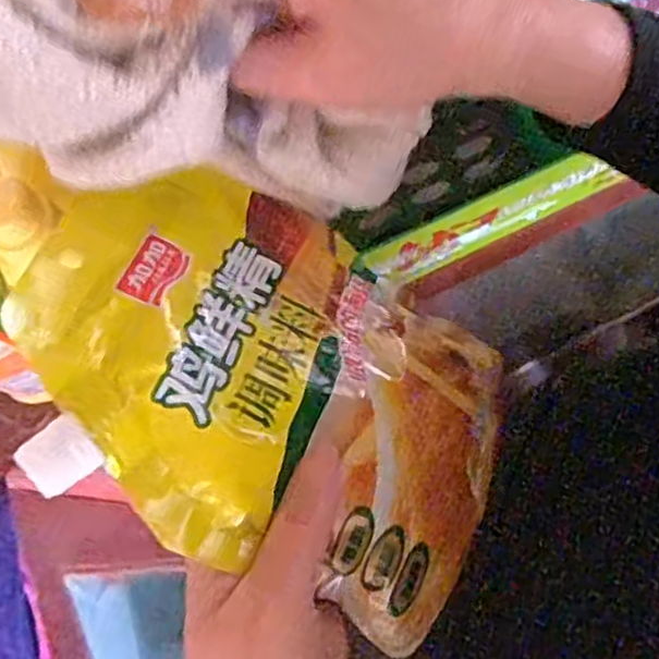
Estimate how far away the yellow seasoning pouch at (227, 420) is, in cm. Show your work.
Edges: (15, 287), (485, 508)
True size: about 20.9 cm
Apparent size = sqrt((485 - 15)^2 + (508 - 287)^2) = 519 px
Focal length: about 750 px
Depth = focal length * true size / apparent size = 750 * 20.9 / 519 = 30.2 cm
